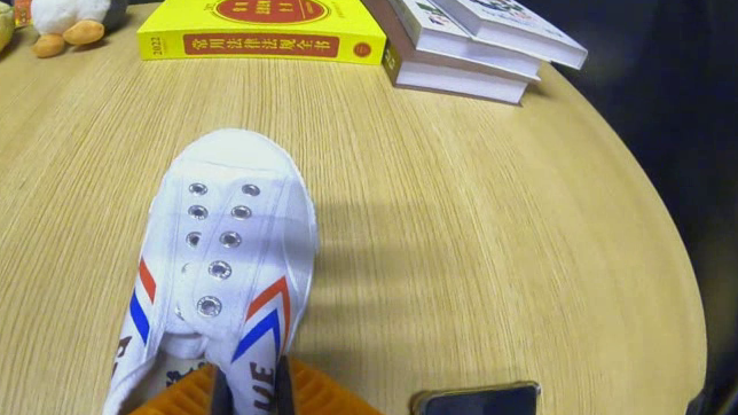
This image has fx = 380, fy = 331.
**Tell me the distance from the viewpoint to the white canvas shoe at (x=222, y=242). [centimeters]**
Estimated at 15.7 centimeters.

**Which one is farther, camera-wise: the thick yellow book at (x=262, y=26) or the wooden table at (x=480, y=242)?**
The thick yellow book is the more distant one.

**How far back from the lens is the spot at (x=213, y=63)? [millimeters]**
Depth: 325 millimeters.

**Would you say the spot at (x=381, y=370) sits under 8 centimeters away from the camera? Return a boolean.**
false

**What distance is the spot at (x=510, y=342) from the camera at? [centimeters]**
About 20.8 centimeters from the camera.

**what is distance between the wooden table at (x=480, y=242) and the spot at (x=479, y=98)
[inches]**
The distance is about 7.9 inches.

